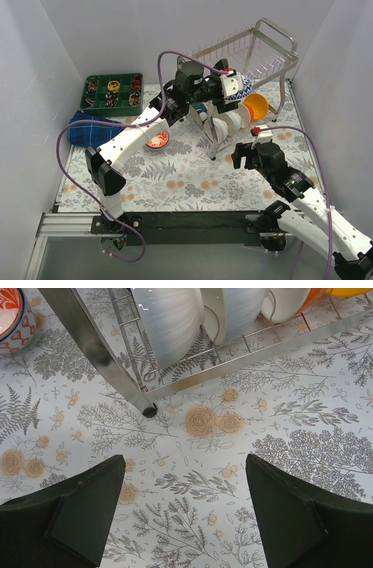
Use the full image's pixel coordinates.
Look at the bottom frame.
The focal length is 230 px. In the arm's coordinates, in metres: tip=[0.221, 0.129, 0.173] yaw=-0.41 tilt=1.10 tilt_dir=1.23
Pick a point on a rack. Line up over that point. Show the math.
Rack: pixel (87, 334)
Going straight down, the gripper lands at: (202, 471)
Error right in the picture ≈ -0.073 m
Error up in the picture ≈ 0.094 m
Picture right, in the arm's axes = (cos(yaw), sin(yaw)) = (cos(-0.41), sin(-0.41)) = (0.917, -0.399)
Picture up, in the arm's axes = (-sin(yaw), cos(yaw)) = (0.399, 0.917)
Move = error right × picture right + error up × picture up = -0.073 × (0.917, -0.399) + 0.094 × (0.399, 0.917) = (-0.029, 0.115) m
Target = tip + move = (0.221, 0.129) + (-0.029, 0.115) = (0.192, 0.244) m
Length of the move = √((-0.029)² + 0.115²) = 0.119 m
Lined up before moving (within 0.02 m)? 0.119 ≥ 0.02, so no
